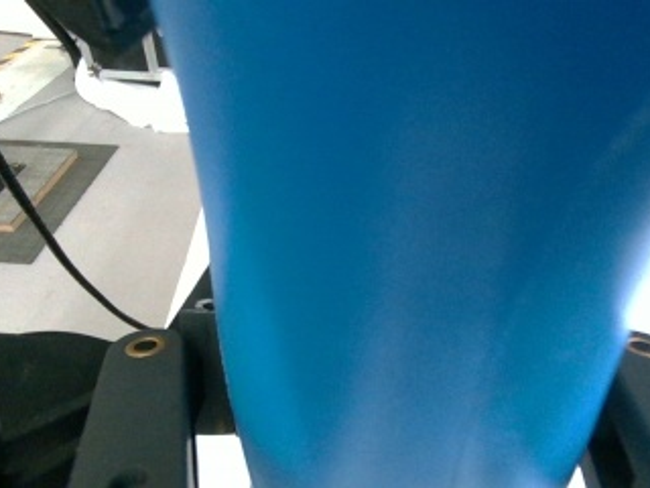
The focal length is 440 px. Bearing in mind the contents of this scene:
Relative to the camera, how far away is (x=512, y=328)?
0.163ft

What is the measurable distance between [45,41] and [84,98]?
0.846 metres

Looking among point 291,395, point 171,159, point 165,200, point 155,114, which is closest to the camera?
point 291,395

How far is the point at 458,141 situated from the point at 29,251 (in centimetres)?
142.7

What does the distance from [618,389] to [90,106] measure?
7.040ft

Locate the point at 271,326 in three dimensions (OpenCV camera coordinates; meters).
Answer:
(-0.007, 0.010, 0.055)

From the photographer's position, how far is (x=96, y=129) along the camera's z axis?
5.647 ft

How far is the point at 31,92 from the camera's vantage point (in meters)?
1.926

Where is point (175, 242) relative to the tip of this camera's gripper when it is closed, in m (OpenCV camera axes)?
(-0.433, -0.009, 1.143)

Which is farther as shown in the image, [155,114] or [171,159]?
[155,114]

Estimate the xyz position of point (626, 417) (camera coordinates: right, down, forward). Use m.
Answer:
(0.043, 0.025, 0.062)

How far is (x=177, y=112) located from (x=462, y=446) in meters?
1.863

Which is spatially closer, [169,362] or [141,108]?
[169,362]

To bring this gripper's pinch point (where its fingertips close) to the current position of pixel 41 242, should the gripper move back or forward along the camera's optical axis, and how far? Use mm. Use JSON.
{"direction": "forward", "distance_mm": 1119}

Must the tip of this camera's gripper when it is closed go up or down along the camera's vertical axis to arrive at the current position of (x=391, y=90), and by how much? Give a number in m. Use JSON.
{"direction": "up", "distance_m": 0.019}

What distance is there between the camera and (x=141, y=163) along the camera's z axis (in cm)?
155.1

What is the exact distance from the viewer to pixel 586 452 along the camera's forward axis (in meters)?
0.071

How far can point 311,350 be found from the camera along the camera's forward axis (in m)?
0.054

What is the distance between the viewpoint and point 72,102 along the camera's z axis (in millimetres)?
1873

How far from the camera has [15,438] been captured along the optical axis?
6.0cm

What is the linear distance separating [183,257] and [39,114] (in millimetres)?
1117

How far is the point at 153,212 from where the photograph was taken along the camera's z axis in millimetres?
1357

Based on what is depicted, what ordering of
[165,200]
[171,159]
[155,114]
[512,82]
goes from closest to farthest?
[512,82] → [165,200] → [171,159] → [155,114]

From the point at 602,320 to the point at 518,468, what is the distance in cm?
2.7

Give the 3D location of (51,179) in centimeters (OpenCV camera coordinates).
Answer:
(-90.1, -21.1, 144.7)

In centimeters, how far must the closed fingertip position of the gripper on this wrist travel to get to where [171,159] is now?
160.0

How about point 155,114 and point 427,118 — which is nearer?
point 427,118
